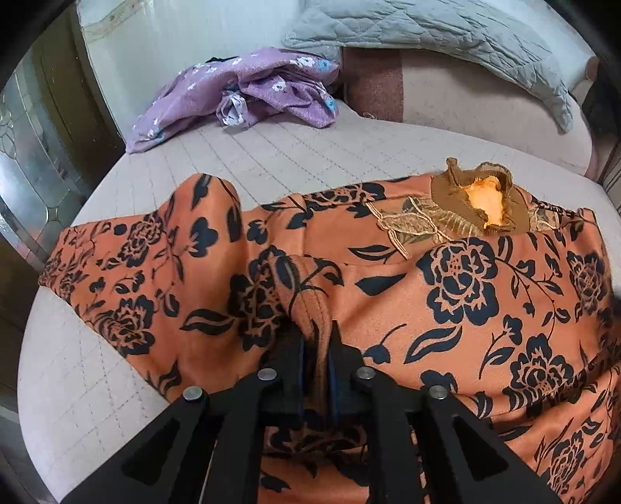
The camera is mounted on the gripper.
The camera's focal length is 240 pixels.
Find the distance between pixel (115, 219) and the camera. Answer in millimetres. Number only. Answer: 242
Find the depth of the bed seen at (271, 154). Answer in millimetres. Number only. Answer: 277
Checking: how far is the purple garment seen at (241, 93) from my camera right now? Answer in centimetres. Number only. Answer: 27.9
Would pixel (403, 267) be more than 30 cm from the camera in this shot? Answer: No
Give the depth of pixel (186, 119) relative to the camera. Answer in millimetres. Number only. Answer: 326
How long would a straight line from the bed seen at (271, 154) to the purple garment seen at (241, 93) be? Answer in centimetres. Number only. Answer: 13.0
